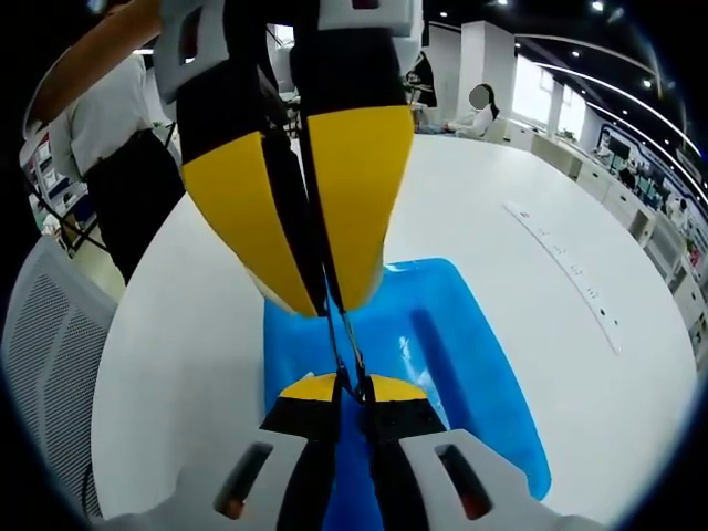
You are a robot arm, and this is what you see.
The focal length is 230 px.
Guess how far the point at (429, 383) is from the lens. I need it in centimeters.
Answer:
About 13.9 cm.
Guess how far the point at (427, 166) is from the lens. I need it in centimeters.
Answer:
About 41.8 cm.
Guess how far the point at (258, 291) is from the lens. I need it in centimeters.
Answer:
About 20.0 cm.
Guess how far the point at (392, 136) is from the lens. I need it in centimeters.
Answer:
About 4.1 cm.
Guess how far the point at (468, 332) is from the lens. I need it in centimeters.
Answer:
About 12.7 cm.
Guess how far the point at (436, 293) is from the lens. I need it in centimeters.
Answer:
About 16.0 cm.
